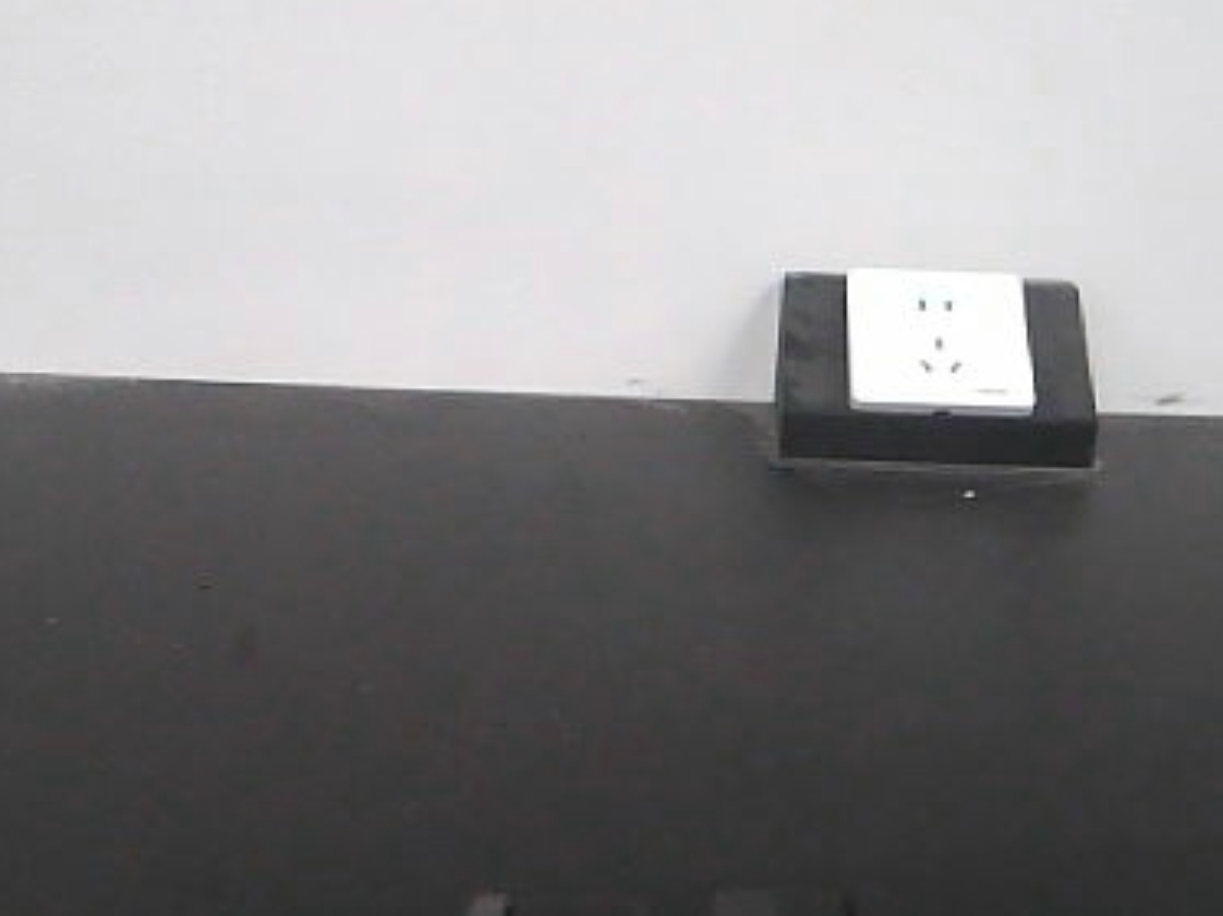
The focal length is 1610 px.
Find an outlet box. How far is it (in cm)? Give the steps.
Location: (936, 341)
Opposite edges: (848, 341), (1028, 341)
Size in the image = 1028 - 848 = 180 px
True size ~ 8.5 cm
Distance from the camera = focal length * true size / size in the image = 1610 * 8.5 / 180 = 76.0 cm
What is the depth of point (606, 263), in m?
0.804
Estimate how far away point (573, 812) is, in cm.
46.6
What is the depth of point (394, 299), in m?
0.814
